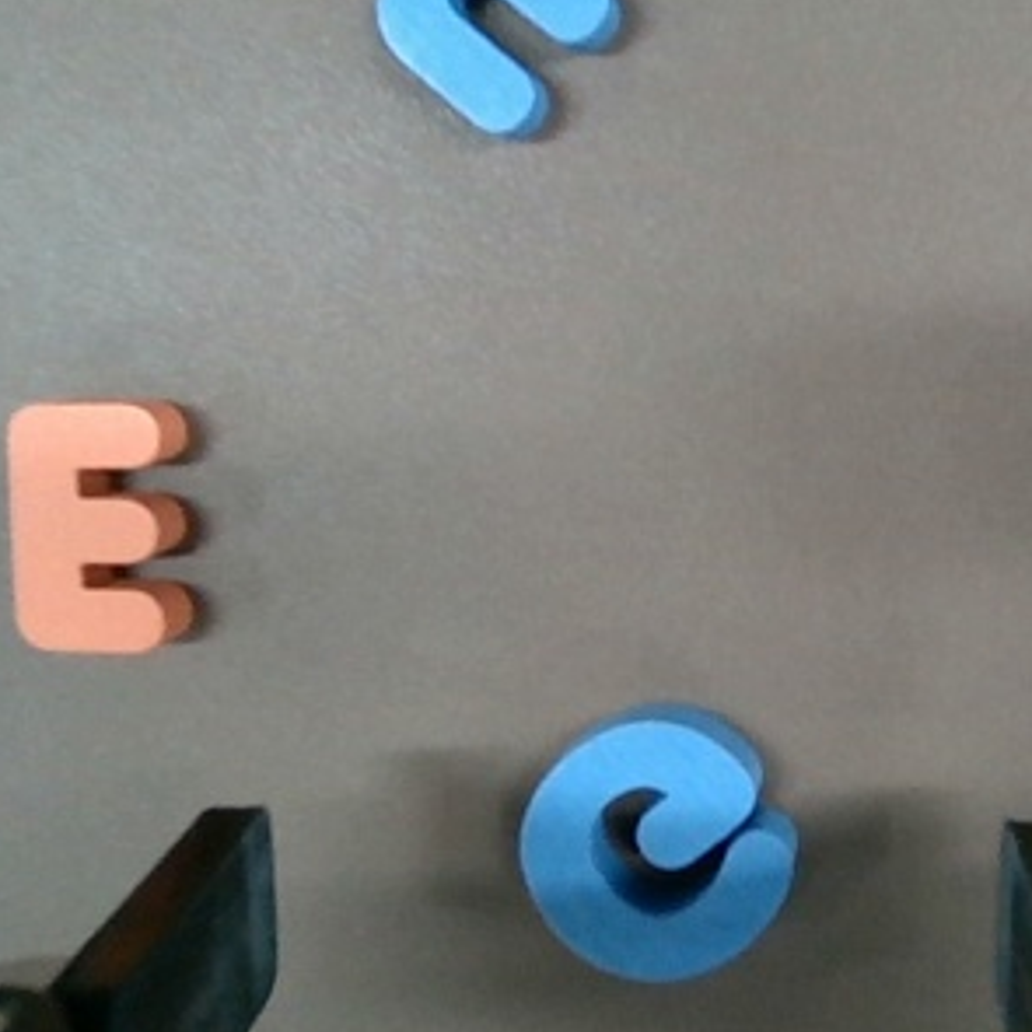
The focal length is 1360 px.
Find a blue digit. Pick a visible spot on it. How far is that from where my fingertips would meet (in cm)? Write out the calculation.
Where the fingertips would meet: pixel (635, 895), depth ≈ 16.4 cm
Blue digit: pixel (676, 907), depth ≈ 16.4 cm
Ahead = object depth − fingertip depth = 16.4 − 16.4 = 0.0 cm
Right of the fingertips ≈ 0.5 cm
Down from the fingertips ≈ 0.1 cm
Distance = √(ahead² + right² + down²) = √(0.0² + 0.5² + 0.1²) = 0.5 cm
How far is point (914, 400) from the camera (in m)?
0.164
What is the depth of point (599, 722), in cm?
17.0
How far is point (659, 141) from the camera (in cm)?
16.5
